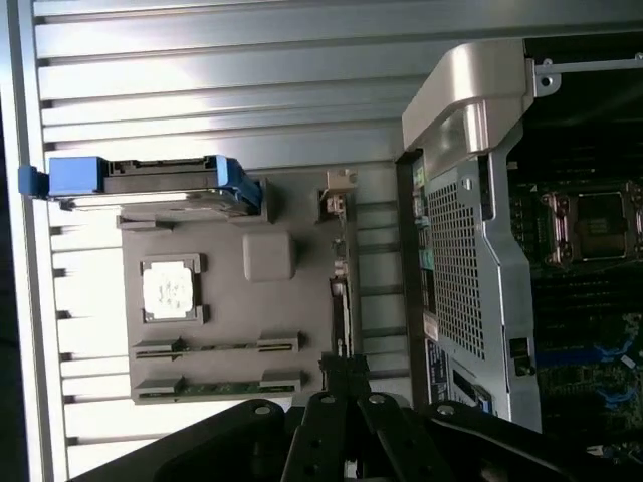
I'm about to grab the square silver processor located at (171, 276). How wide is it? Best guess: 5cm.
